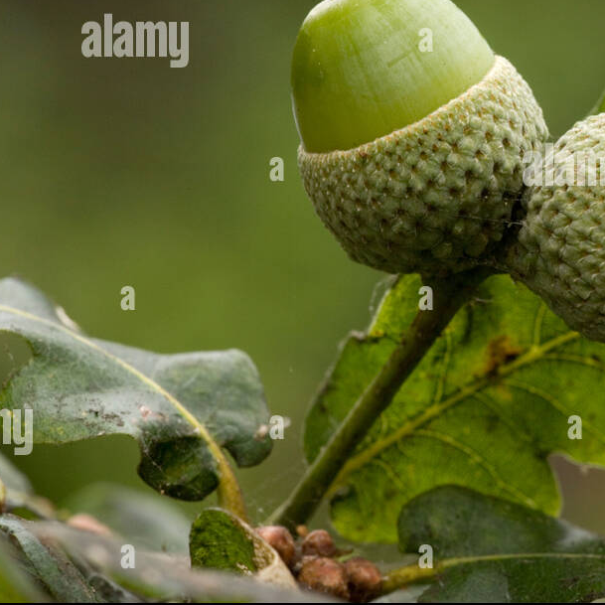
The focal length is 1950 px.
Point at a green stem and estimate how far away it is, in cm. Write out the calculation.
Pixel: (378, 394)
Endpoints: (282, 524), (478, 268)
Span in pixels = √((478 - 282)² + (524 - 268)²) = 322 px
True span ≈ 2.7 cm
Depth = focal length · true span / span in pixels = 1950 · 2.7 / 322 = 16.4 cm
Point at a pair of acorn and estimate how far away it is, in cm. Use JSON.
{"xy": [529, 222], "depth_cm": 15.4}
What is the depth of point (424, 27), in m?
0.152
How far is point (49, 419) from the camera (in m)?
0.156
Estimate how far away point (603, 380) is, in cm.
17.7
